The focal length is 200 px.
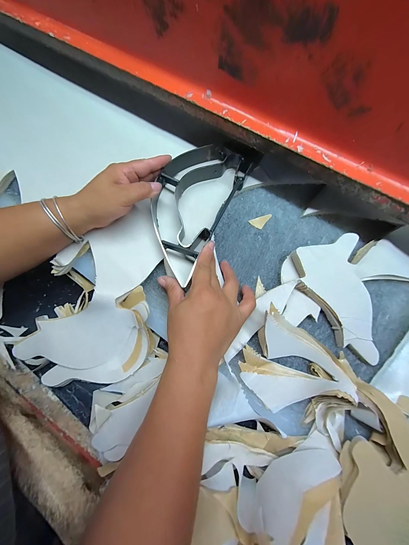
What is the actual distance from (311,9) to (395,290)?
329mm

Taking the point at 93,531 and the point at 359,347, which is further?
the point at 359,347

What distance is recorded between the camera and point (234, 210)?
34.0 cm

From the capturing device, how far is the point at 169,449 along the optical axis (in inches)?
7.34

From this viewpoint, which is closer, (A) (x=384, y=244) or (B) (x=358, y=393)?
(B) (x=358, y=393)

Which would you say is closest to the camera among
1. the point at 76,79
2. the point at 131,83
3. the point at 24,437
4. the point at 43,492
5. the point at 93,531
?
the point at 93,531

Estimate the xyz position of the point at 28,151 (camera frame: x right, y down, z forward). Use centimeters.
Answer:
(-48.4, -33.2, 56.2)

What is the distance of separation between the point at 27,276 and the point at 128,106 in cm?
35.3

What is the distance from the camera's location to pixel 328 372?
0.813 feet

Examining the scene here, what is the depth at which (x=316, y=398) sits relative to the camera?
25.1 centimetres

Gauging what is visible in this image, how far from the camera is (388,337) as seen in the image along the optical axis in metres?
0.273

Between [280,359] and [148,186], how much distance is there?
0.295 metres

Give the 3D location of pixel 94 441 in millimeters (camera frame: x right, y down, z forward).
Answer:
(-129, 198, 239)

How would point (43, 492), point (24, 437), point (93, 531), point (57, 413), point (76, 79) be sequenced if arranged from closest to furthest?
point (93, 531)
point (43, 492)
point (24, 437)
point (57, 413)
point (76, 79)

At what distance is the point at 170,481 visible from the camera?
178 mm

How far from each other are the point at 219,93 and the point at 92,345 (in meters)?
0.385

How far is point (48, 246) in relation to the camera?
0.273m

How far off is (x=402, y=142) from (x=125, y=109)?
440 millimetres

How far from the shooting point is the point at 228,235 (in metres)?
0.328

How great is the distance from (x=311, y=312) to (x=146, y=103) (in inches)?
16.71

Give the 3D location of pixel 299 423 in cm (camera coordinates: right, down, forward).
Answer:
(11.6, 18.4, 24.9)

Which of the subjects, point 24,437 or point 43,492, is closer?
point 43,492

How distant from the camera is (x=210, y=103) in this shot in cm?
29.1
